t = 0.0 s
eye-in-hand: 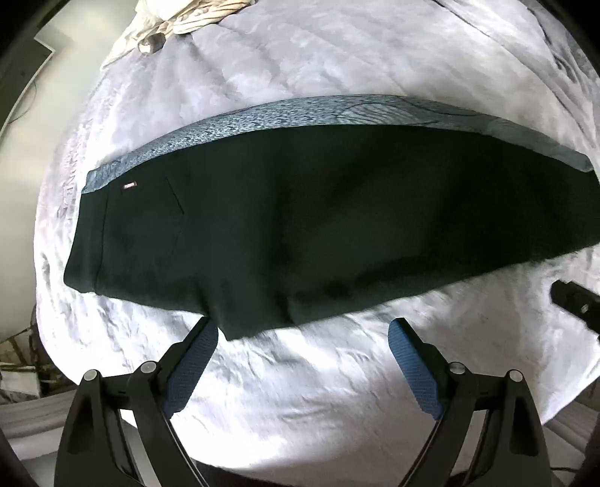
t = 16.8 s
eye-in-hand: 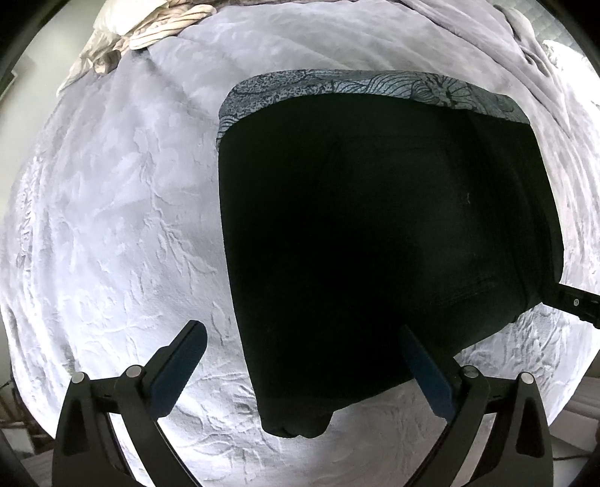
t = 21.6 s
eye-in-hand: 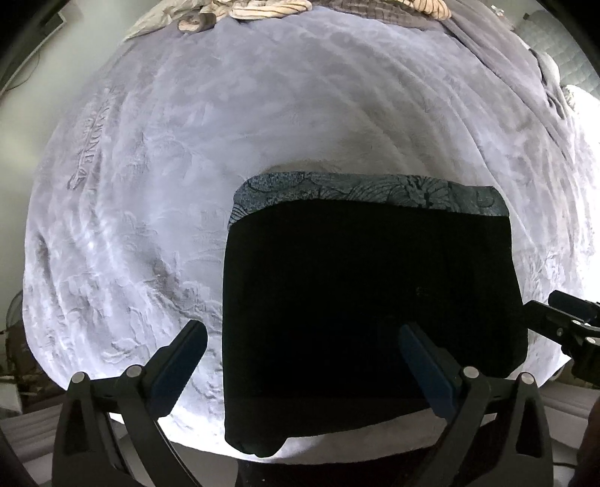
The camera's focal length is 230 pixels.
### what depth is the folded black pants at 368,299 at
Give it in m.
Depth: 0.156 m.

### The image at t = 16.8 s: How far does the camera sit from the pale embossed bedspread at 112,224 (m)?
Somewhere near 0.175 m.

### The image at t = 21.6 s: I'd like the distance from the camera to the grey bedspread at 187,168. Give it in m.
Roughly 0.244 m.

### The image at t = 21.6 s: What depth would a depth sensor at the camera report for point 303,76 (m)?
The depth is 0.263 m.

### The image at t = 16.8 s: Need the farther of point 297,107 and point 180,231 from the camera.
My answer is point 180,231.

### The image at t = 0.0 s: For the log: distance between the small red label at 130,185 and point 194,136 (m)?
About 0.092 m.

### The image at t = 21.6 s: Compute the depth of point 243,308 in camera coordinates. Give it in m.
Around 0.154 m.

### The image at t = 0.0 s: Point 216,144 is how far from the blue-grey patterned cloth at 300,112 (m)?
Around 0.076 m, point to point.

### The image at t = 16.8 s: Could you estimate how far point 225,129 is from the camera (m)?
Looks like 0.131 m.

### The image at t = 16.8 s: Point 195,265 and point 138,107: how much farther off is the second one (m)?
0.032 m behind.

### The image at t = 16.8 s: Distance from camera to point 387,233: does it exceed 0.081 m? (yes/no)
Yes

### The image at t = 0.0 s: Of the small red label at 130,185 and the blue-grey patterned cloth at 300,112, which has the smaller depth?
The closer one is the blue-grey patterned cloth.

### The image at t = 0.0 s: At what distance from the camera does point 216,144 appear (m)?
That's 0.176 m.

